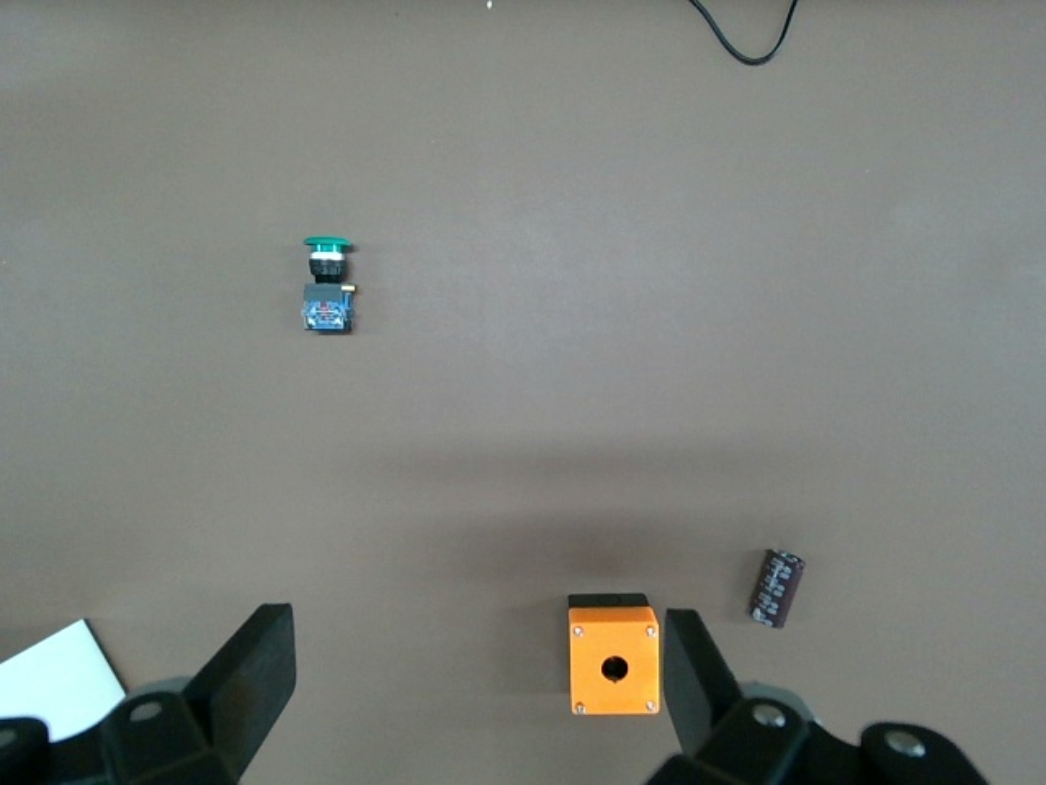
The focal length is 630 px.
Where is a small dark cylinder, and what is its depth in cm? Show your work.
Position in the image: (777, 587)
Edges: (764, 623), (787, 553)
Apparent span = √((787 − 764)² + (623 − 553)²) = 74 px
True span ≈ 6.4 cm
Distance from the camera = focal length × true span / apparent span = 630 × 6.4 / 74 = 54.5 cm
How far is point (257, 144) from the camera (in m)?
0.550
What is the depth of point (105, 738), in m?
0.101
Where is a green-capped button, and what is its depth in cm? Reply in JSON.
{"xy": [330, 288], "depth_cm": 52.9}
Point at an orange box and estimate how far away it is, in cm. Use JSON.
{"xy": [613, 661], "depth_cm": 53.3}
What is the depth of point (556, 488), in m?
0.566
